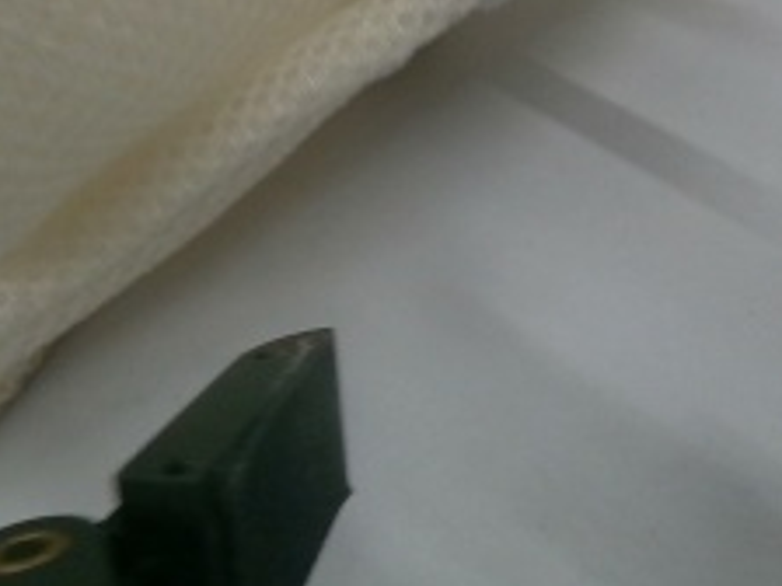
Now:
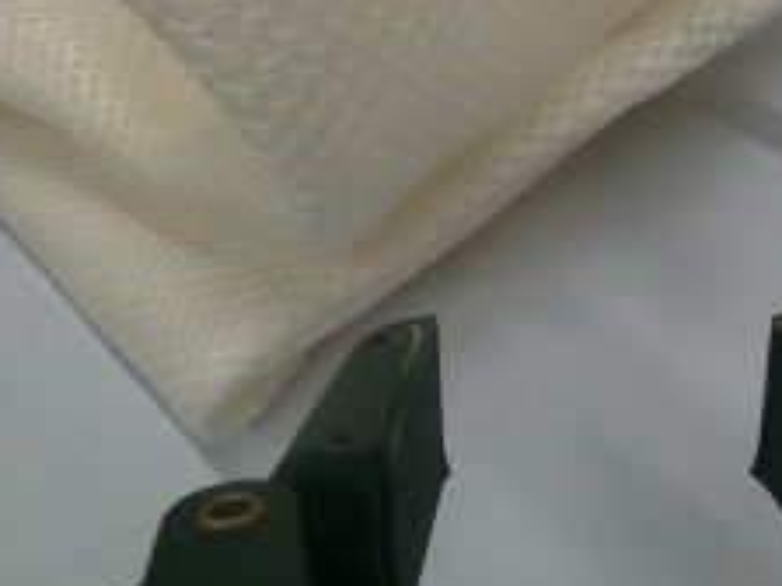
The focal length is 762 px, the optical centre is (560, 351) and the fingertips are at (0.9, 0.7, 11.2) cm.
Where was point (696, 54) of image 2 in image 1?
[429, 20]
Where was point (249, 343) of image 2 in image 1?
out of view
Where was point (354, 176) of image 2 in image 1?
out of view
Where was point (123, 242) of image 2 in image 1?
out of view
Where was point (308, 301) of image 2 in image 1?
out of view
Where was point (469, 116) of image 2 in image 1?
[142, 104]
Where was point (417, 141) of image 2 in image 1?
[64, 137]
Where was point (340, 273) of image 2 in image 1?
[7, 293]
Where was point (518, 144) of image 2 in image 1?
[222, 132]
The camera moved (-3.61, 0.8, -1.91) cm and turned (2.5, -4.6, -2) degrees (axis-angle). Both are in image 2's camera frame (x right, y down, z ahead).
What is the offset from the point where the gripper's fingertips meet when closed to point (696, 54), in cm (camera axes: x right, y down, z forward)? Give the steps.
In image 1: (429, 20)
Lens distortion: small
Corrected for the turn = (429, 20) rotated by (-2.5, 4.6, 2) degrees = (504, 59)
Shift in x = 504 − 696 = -192 px
Pixels from centre = 504 − 560 = -56 px
Depth = (focal length × move right − pixels from centre × move ahead) ÷ shift = (762 × (-3.61) − (-56) × (-1.91)) ÷ (-192) = (-2750.82 − 106.96) ÷ (-192) = -2857.78 ÷ (-192) = 14.9 cm
Right of the camera = (x − centre x) × depth ÷ focal length = (696 − 560) × 14.9 ÷ 762 = 2.7 cm
Down from the camera = (y − centre y) × depth ÷ focal length = (54 − 351) × 14.9 ÷ 762 = -5.8 cm
From the fingertips = (right, down, depth) − fingertips = (2.7, -5.8, 14.9) − (0.9, 0.7, 11.2) = (1.8, -6.5, 3.7) cm
Would closing now pinch that exact spot? no
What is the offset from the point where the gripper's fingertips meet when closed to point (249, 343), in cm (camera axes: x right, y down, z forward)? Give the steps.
In image 1: out of view, so can't triangulate
Depth by eye ≈ 16.0 cm
Right of the camera = (x − centre x) × depth ÷ focal length = (249 − 560) × 16.0 ÷ 762 = -6.5 cm
Down from the camera = (y − centre y) × depth ÷ focal length = (343 − 351) × 16.0 ÷ 762 = -0.2 cm
From the fingertips = (right, down, depth) − fingertips = (-6.5, -0.2, 16.0) − (0.9, 0.7, 11.2) = (-7.4, -0.9, 4.8) cm
Would closing now pinch that exact spot? no
